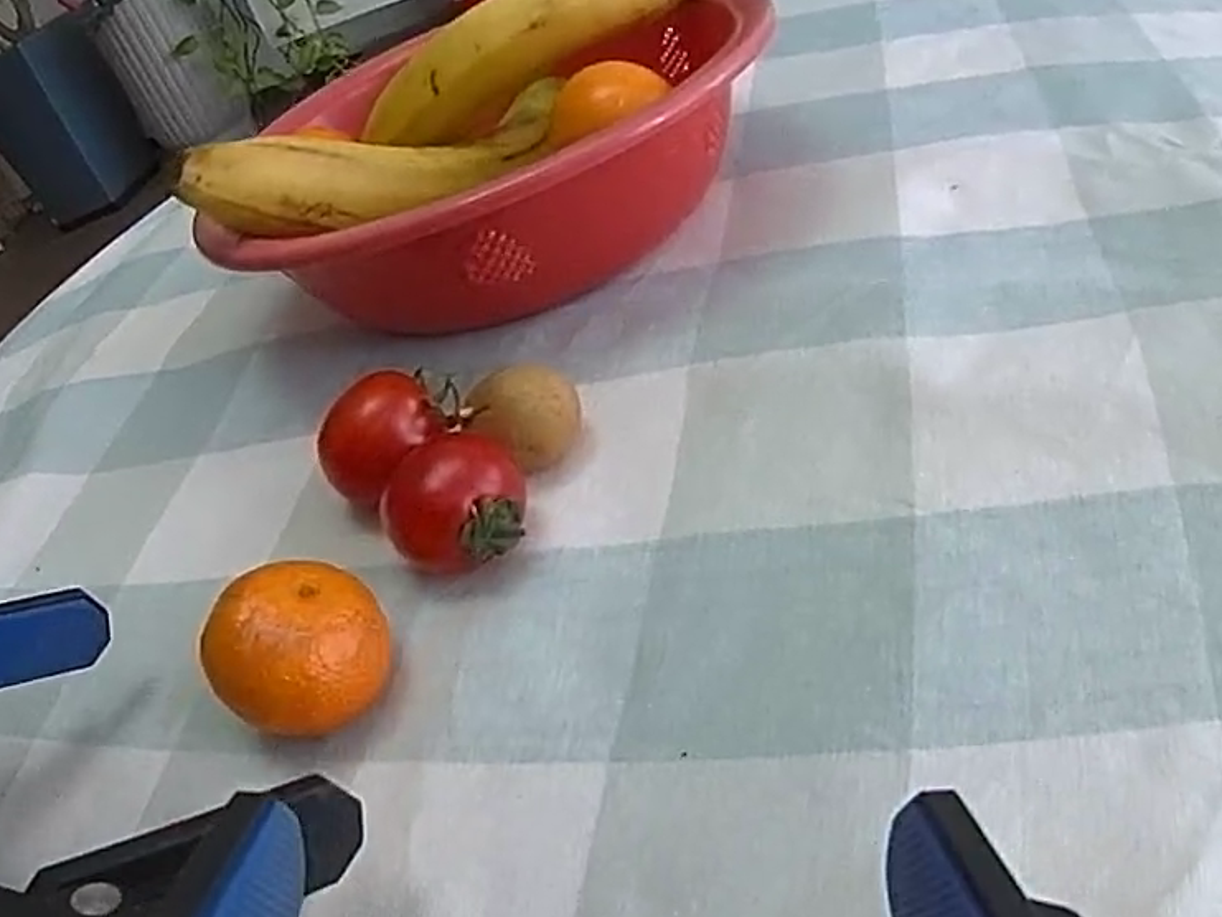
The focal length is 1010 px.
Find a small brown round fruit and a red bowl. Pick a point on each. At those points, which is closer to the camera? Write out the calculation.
Small brown round fruit: pixel (526, 408), depth: about 22.3 cm
Red bowl: pixel (482, 259), depth: about 25.3 cm
Depths: 22.3 < 25.3
Closer to the camera: small brown round fruit
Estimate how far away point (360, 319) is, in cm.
29.1
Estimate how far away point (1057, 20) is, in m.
0.331
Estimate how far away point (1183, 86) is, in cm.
27.2
